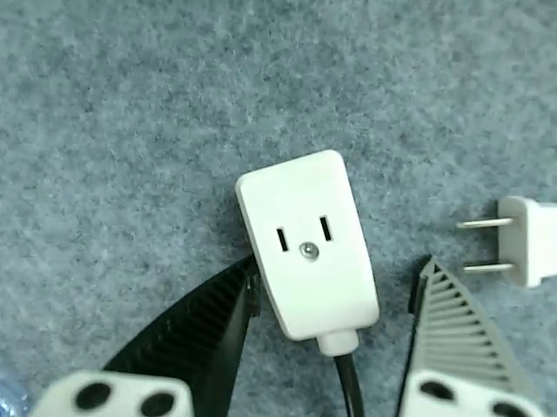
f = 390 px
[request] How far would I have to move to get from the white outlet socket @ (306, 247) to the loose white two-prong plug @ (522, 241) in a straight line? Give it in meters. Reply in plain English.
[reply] The distance from the white outlet socket @ (306, 247) to the loose white two-prong plug @ (522, 241) is 0.061m.
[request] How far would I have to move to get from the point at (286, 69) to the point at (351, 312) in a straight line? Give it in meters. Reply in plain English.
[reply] The distance from the point at (286, 69) to the point at (351, 312) is 0.075m.
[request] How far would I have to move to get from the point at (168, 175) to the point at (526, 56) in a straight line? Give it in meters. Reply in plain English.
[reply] The distance from the point at (168, 175) to the point at (526, 56) is 0.114m.
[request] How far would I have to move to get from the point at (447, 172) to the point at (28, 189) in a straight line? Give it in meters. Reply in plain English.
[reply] The distance from the point at (447, 172) to the point at (28, 189) is 0.141m.
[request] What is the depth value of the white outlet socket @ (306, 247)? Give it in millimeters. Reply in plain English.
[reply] In camera coordinates, the white outlet socket @ (306, 247) has a depth of 114mm.
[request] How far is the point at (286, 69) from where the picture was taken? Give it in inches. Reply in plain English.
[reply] The range from the camera to the point at (286, 69) is 4.8in.
